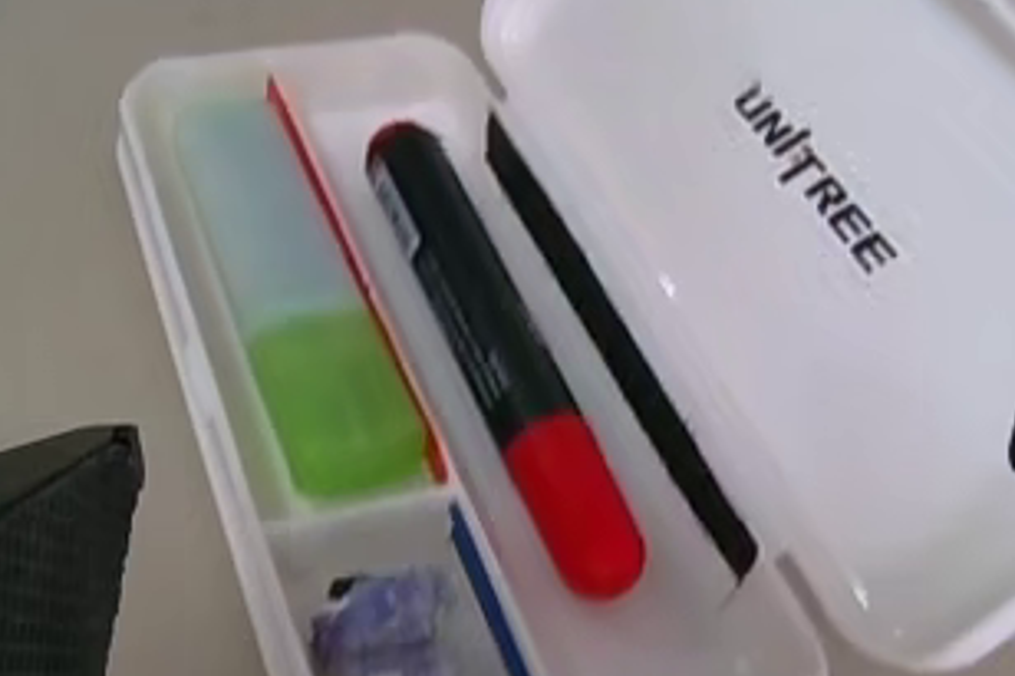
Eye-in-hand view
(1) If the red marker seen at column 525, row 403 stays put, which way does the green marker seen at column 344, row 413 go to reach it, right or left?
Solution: right
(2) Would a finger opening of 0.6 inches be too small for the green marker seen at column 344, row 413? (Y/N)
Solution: Y
